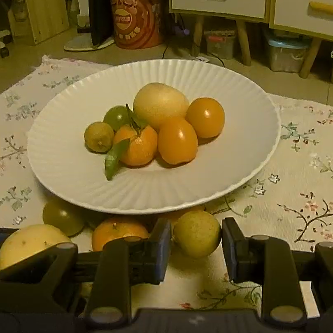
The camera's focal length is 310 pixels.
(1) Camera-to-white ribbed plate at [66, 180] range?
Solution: 20.5 cm.
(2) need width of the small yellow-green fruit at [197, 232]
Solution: 2.3 cm.
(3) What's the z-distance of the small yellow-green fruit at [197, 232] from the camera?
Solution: 14.4 cm.
